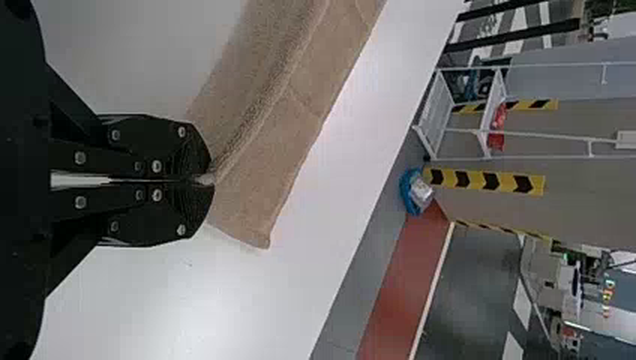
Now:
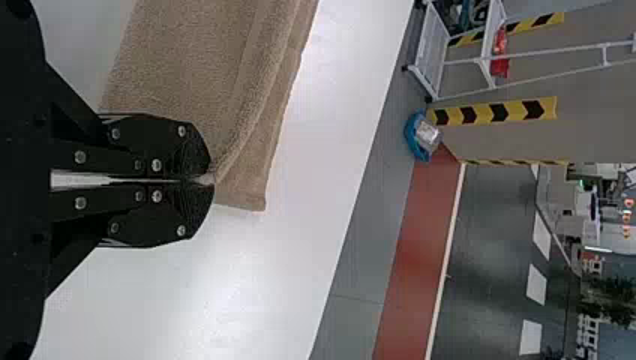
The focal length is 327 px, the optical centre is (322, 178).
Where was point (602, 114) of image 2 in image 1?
[584, 200]
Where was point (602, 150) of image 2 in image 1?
[583, 232]
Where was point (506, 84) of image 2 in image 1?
[500, 156]
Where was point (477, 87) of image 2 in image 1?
[473, 155]
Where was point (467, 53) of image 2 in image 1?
[468, 122]
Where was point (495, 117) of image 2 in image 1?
[487, 185]
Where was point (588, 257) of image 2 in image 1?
[567, 333]
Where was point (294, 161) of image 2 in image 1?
[305, 227]
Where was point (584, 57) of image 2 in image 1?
[571, 146]
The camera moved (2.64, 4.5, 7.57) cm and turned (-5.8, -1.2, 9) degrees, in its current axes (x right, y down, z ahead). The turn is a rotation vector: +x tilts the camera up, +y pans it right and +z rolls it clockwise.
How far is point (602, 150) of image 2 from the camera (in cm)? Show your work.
In image 1: (583, 232)
Lens distortion: small
With the camera's turn undone = (583, 232) rotated by (5.8, 1.2, -9) degrees = (596, 157)
Parallax in y = 157 - 150 = 7 px, too small to triangulate
Depth ≈ 207.8 cm
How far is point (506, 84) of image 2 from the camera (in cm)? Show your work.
In image 1: (500, 156)
Lens distortion: small
With the camera's turn undone = (500, 156) rotated by (5.8, 1.2, -9) degrees = (504, 93)
Parallax in y = 93 - 84 = 9 px, too small to triangulate
Depth ≈ 199.0 cm
